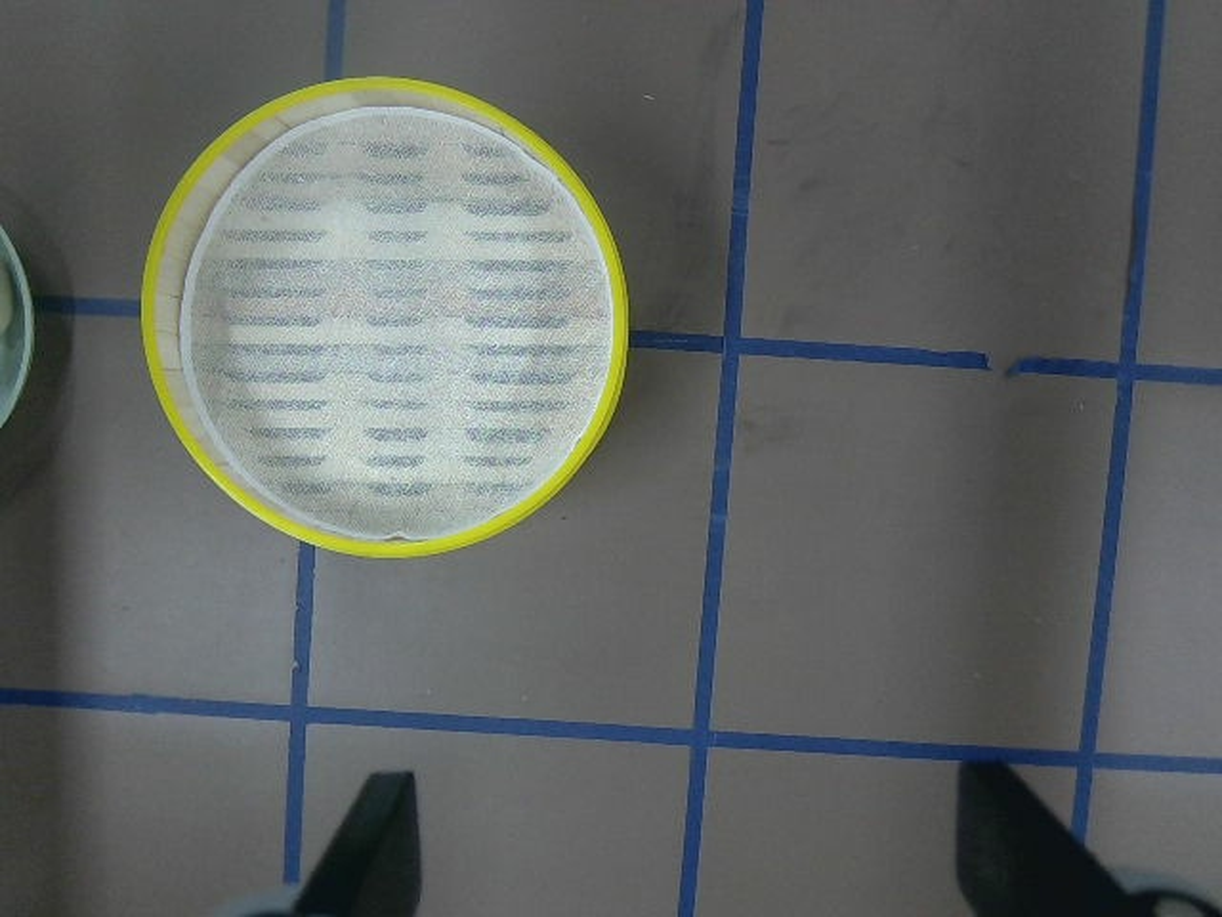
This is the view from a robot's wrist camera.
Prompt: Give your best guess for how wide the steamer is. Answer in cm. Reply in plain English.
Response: Best guess: 23.1 cm.

